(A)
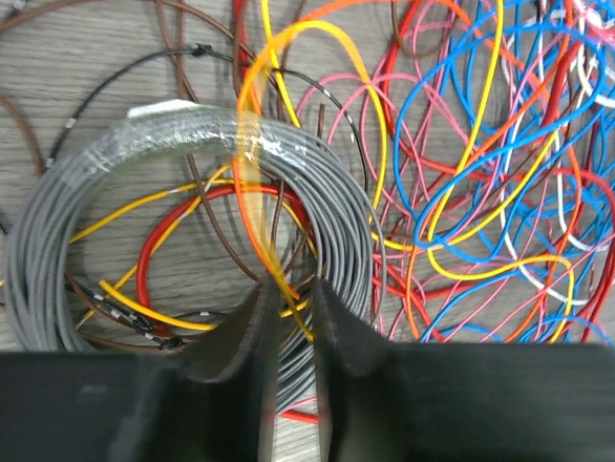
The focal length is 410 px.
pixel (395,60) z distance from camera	16.8 centimeters
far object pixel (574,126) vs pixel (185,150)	Pixel (574,126)
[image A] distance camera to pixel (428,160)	17.9 centimeters
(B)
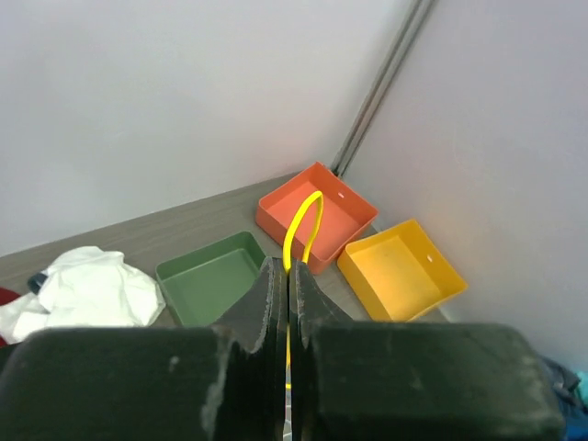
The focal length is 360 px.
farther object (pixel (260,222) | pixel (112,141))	Pixel (260,222)
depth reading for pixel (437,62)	65.4 centimeters
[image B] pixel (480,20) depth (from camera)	57.5 centimeters
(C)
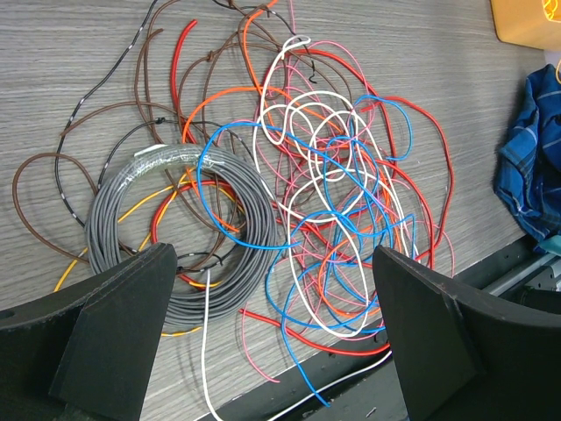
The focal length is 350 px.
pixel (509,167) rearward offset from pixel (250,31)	17.9 centimeters
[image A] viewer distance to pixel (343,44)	15.4 centimeters
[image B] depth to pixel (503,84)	57.7 centimeters
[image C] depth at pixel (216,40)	25.7 centimeters
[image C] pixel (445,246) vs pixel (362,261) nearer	Pixel (362,261)
